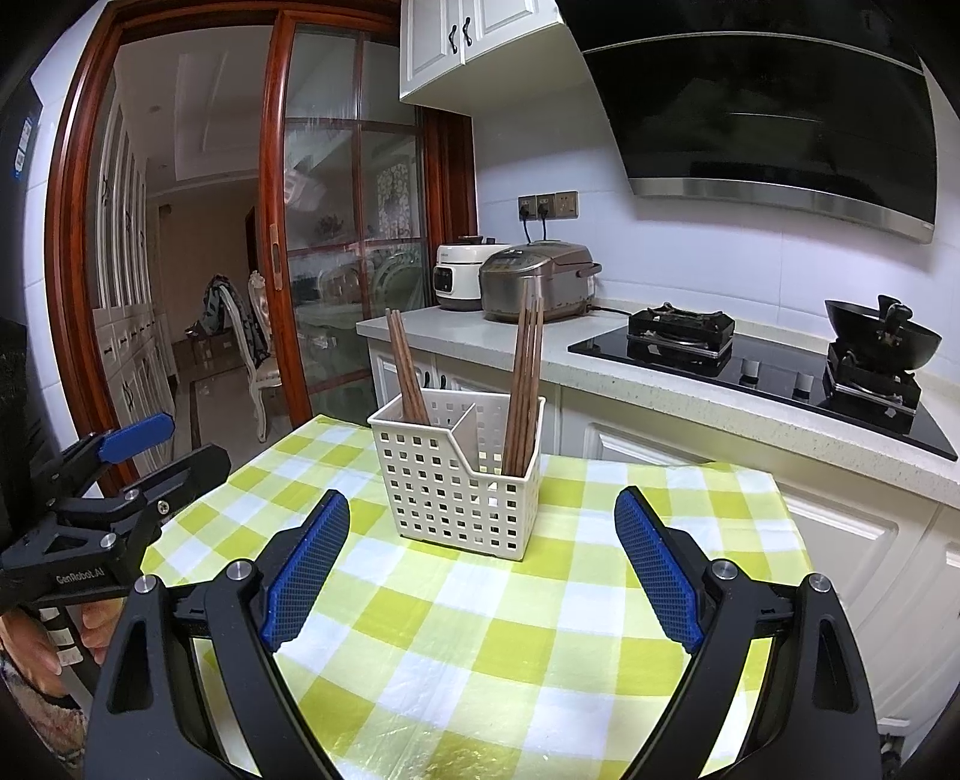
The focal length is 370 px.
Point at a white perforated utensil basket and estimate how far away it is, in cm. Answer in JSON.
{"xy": [448, 491], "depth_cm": 33.3}
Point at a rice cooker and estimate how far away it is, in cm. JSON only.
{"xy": [458, 261], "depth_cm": 114.3}
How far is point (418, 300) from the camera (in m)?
1.56
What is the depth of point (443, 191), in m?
1.39
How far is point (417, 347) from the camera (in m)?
0.95
